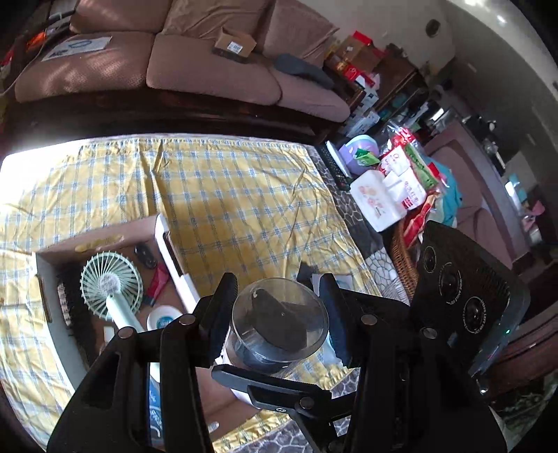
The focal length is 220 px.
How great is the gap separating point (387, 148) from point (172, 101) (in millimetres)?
855

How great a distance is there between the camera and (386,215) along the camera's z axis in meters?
0.541

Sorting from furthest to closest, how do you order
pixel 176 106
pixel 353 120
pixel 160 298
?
pixel 353 120, pixel 176 106, pixel 160 298

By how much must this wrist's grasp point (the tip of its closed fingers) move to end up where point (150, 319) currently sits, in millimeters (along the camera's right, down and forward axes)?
(-145, 74, 68)

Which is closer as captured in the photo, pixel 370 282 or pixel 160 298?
pixel 160 298

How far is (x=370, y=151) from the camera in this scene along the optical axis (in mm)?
608

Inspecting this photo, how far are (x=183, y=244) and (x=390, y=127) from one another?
762 millimetres

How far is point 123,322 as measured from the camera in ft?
0.509

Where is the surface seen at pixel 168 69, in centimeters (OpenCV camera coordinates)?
(-40.4, -57.6, 56.9)

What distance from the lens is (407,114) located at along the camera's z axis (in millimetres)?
2377

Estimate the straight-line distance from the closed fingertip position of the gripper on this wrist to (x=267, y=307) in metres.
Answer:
0.039

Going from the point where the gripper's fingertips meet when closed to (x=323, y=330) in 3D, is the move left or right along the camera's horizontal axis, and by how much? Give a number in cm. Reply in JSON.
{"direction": "right", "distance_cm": 2.2}

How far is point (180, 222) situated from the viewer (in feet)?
0.994

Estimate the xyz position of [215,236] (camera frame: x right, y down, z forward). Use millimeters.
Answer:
(-96, 19, 324)

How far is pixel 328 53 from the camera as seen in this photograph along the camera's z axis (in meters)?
1.458

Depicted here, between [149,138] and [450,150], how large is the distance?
196.6cm

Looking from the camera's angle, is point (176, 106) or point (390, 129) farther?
point (176, 106)

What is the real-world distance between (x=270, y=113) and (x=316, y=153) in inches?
22.12

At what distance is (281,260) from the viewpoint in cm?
36.4

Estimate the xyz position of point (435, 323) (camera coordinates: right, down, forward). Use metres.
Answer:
(0.090, 0.056, 0.088)

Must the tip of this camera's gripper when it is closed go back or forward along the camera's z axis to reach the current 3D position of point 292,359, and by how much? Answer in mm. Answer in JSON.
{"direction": "back", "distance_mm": 49}

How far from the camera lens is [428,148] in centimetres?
153.7

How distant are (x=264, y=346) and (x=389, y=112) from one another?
2896 mm

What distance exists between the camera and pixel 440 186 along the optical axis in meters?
0.561

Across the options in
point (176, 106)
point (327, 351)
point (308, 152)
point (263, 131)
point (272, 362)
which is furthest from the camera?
point (263, 131)

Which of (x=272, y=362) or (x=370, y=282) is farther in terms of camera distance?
(x=370, y=282)

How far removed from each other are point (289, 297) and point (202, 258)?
0.228 meters
